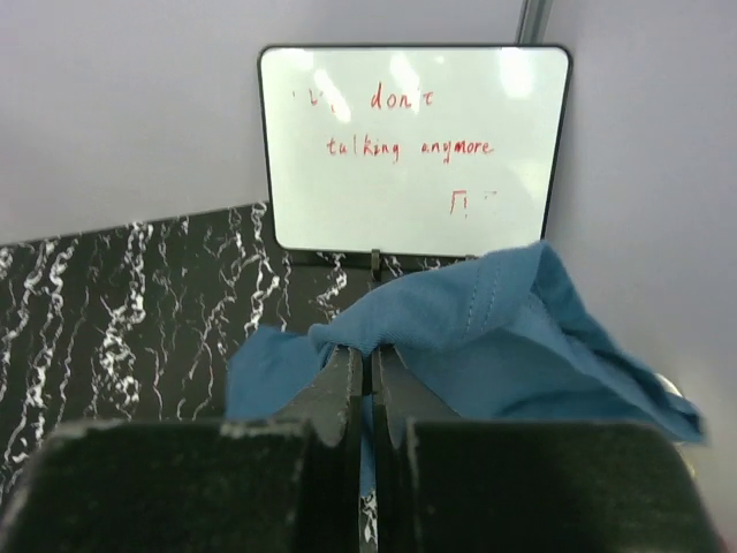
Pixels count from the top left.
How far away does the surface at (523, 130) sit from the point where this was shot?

60.9 cm from the camera.

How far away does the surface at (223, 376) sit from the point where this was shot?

63.3 cm from the camera.

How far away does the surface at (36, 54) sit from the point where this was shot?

55.9 cm from the camera.

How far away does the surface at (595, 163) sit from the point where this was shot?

55.4 cm from the camera.

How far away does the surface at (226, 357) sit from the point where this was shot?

65.0 cm from the camera.

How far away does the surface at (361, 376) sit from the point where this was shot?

10.3 cm from the camera.

